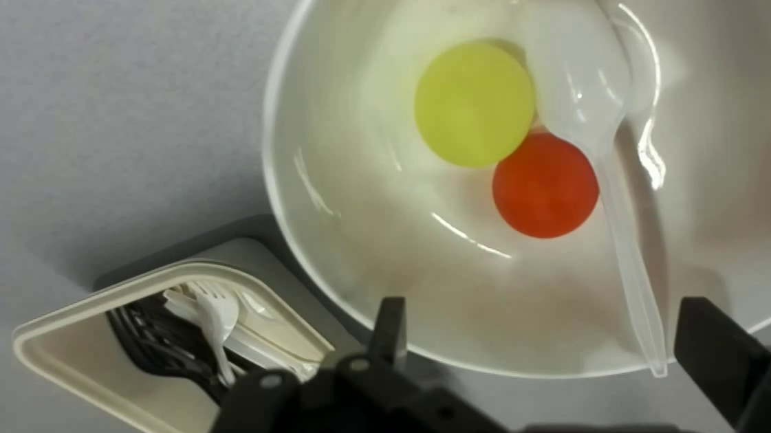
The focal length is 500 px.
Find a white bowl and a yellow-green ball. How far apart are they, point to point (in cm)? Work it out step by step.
White bowl: at (349, 200), depth ≈ 19.0 cm
Yellow-green ball: at (475, 91), depth ≈ 17.7 cm
Offset across the image ≈ 5.9 cm
Depth offset = 19.0 - 17.7 = 1.3 cm
Straight-line distance = √(offset across the image² + depth offset²) = √(5.9² + 1.3²) = 6.0 cm
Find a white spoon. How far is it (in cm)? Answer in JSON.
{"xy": [576, 57], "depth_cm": 17.6}
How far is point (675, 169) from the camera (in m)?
0.202
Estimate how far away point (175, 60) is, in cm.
19.3
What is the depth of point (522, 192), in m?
0.188
